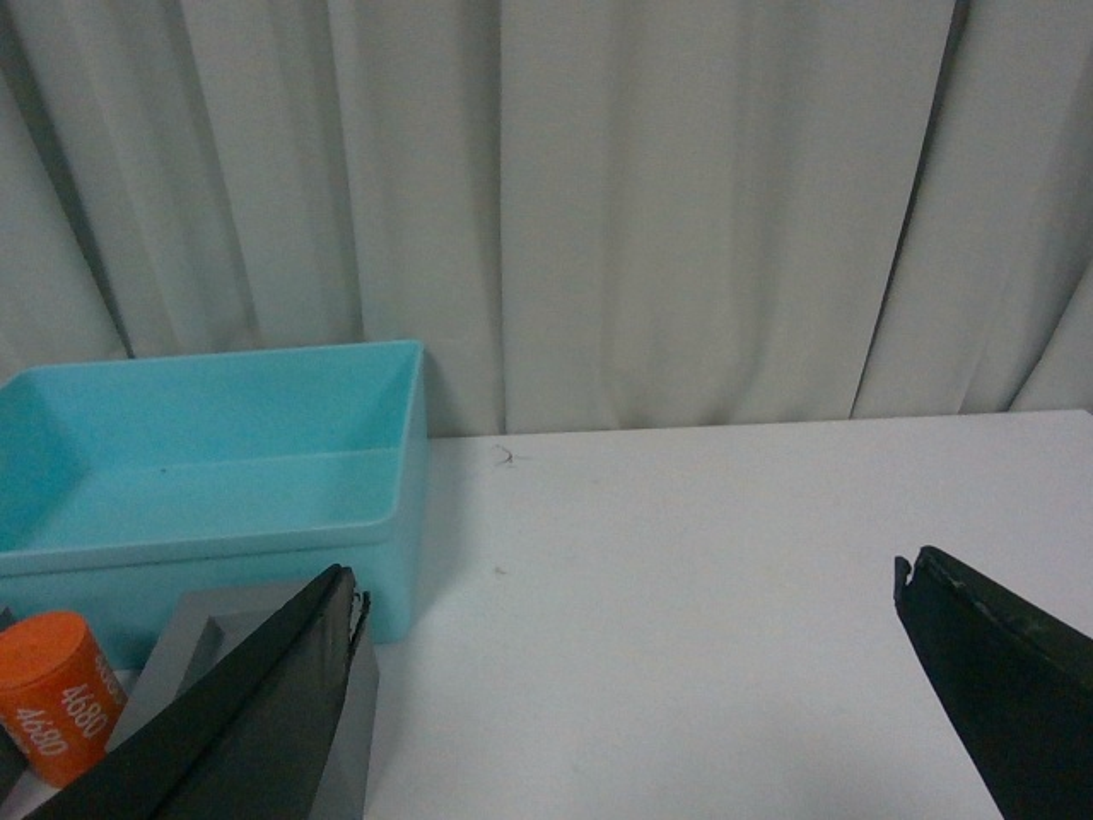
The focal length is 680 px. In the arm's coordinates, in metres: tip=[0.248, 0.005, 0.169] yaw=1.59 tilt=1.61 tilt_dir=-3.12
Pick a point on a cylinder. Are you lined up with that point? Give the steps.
Cylinder: at (60, 692)
Spot straight below the gripper: below the image
Gap right in the image ≈ -0.242 m
Gap up in the image ≈ 0.140 m
Image right, in the arm's axes = (cos(yaw), sin(yaw)) = (cos(1.59), sin(1.59)) = (-0.019, 1.000)
Image up, in the arm's axes = (-sin(yaw), cos(yaw)) = (-1.000, -0.019)
Move = gap right × image right + gap up × image up = -0.242 × (-0.019, 1.000) + 0.140 × (-1.000, -0.019) = (-0.135, -0.245) m
Target = tip + move = (0.248, 0.005) + (-0.135, -0.245) = (0.113, -0.240) m
Distance to move = √((-0.135)² + (-0.245)²) = 0.280 m
Lined up (within 0.02 m)? 0.280 ≥ 0.02, so no
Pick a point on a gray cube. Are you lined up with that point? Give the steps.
Gray cube: at (197, 658)
Spot straight below the gripper: below the image
Gap right in the image ≈ -0.180 m
Gap up in the image ≈ 0.149 m
Image right, in the arm's axes = (cos(yaw), sin(yaw)) = (cos(1.59), sin(1.59)) = (-0.019, 1.000)
Image up, in the arm's axes = (-sin(yaw), cos(yaw)) = (-1.000, -0.019)
Move = gap right × image right + gap up × image up = -0.180 × (-0.019, 1.000) + 0.149 × (-1.000, -0.019) = (-0.146, -0.183) m
Target = tip + move = (0.248, 0.005) + (-0.146, -0.183) = (0.102, -0.178) m
Distance to move = √((-0.146)² + (-0.183)²) = 0.234 m
Lined up (within 0.02 m)? 0.234 ≥ 0.02, so no
